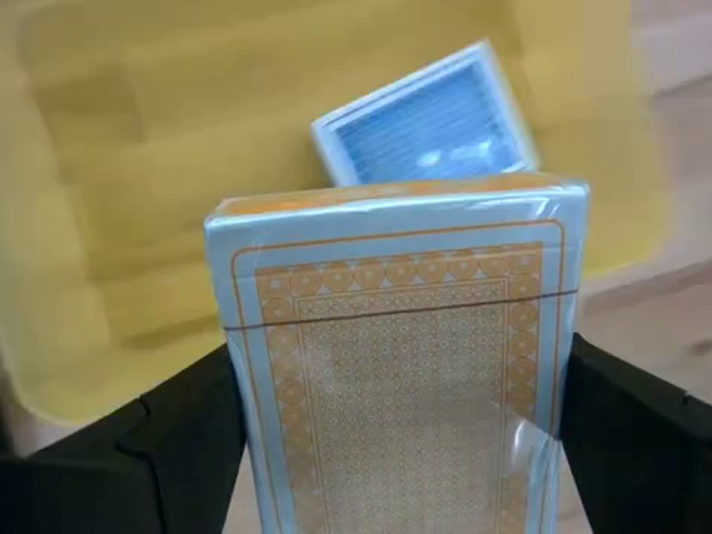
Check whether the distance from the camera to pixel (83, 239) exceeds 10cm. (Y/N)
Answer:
Y.
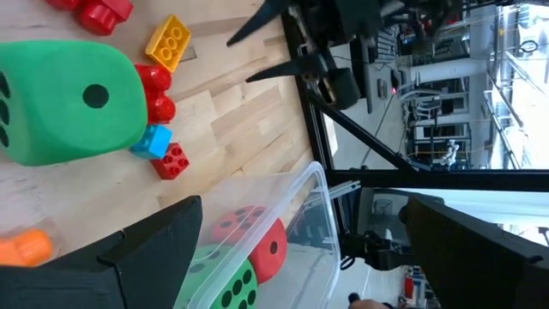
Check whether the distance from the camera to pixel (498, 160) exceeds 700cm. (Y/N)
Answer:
N.
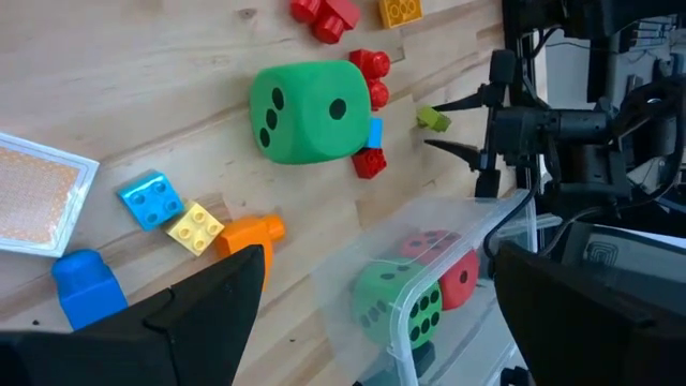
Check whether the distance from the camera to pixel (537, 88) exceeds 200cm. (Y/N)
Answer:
N.
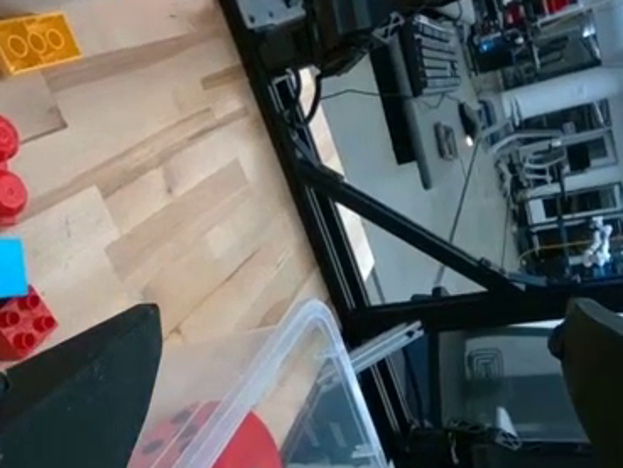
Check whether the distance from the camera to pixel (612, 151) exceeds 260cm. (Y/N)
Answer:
Y.
